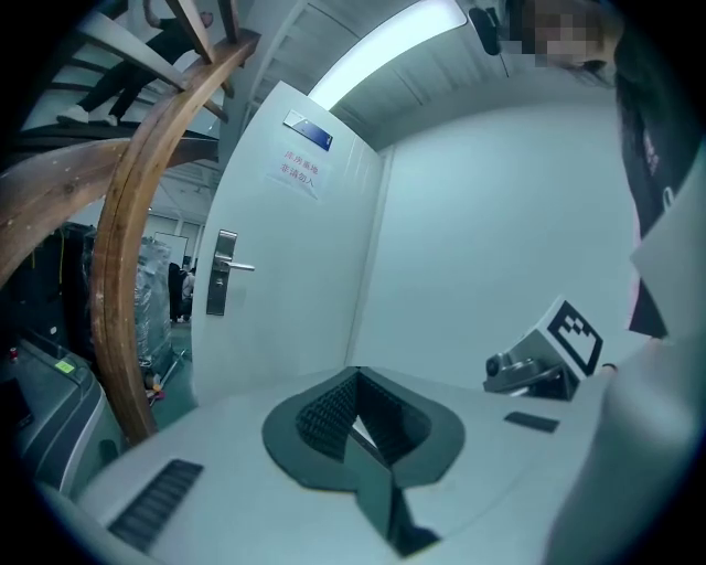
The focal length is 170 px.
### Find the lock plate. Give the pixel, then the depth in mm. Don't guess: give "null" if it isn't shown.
(224, 273), 557 millimeters

